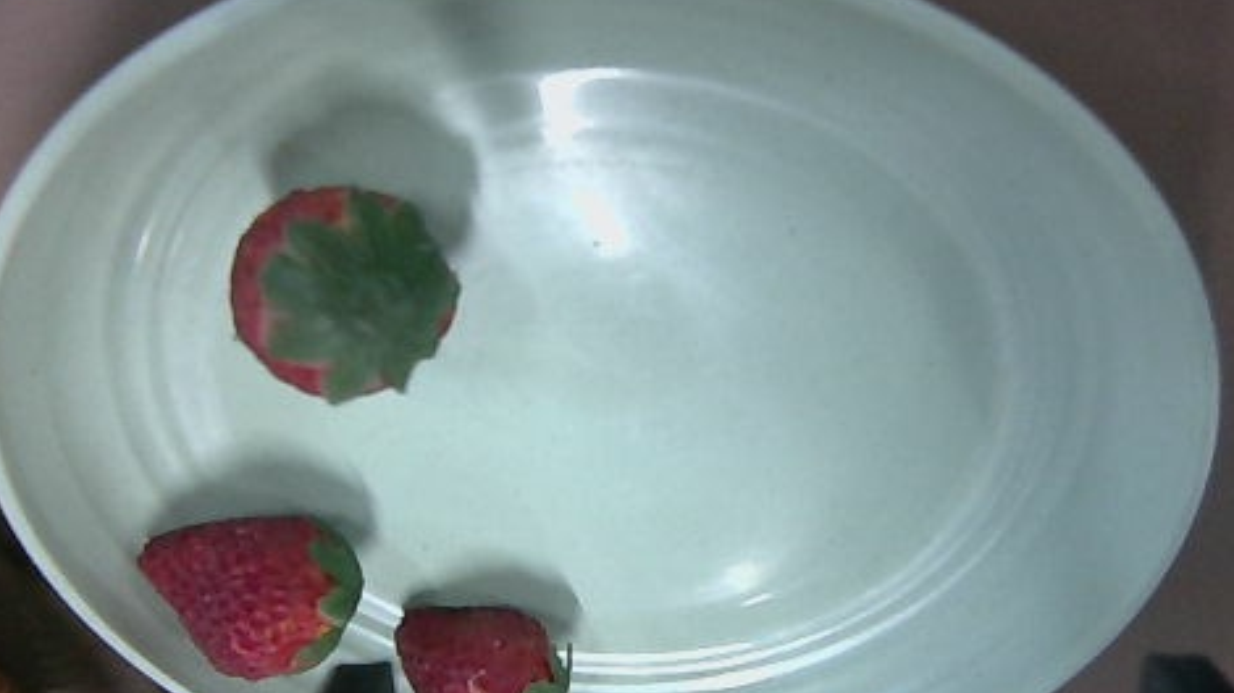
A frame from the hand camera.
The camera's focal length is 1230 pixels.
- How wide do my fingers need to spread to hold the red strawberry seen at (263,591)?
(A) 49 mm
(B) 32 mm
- B
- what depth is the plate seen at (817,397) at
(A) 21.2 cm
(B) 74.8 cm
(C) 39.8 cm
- A
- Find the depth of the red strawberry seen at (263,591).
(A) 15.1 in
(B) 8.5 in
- B
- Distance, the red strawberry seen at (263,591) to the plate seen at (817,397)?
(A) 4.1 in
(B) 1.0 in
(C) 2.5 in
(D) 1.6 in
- A
